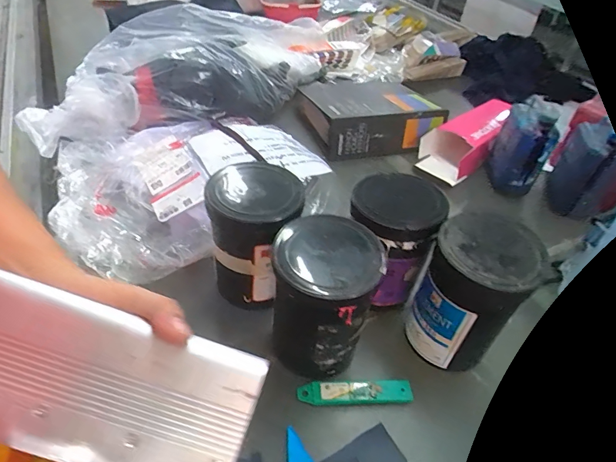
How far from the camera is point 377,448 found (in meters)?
0.411

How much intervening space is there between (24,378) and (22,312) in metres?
0.040

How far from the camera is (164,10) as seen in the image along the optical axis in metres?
0.849

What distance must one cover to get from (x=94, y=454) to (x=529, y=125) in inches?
27.60

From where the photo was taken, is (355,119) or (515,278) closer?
(515,278)

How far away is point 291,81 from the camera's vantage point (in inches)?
35.11

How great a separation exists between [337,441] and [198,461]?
202mm

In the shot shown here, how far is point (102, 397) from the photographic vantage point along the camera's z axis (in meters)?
0.252

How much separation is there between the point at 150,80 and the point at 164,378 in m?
0.563

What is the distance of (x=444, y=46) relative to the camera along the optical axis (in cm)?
107.0

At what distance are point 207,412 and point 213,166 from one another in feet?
1.308

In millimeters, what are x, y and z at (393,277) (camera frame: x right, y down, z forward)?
(102, 55, 488)

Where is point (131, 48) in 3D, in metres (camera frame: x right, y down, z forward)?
(-0.334, -0.345, 0.771)

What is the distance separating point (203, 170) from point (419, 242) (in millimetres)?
324

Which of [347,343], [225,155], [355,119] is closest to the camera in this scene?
[347,343]

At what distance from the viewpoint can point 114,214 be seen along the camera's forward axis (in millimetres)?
566

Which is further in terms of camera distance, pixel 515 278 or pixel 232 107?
pixel 232 107

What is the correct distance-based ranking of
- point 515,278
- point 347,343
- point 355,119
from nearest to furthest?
point 515,278
point 347,343
point 355,119

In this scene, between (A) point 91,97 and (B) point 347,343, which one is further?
(A) point 91,97

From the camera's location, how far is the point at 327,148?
81.4 cm

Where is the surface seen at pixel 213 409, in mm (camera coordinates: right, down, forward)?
(-60, 113, 257)

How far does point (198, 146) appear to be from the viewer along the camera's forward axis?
620 millimetres

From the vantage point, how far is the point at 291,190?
45.7 cm
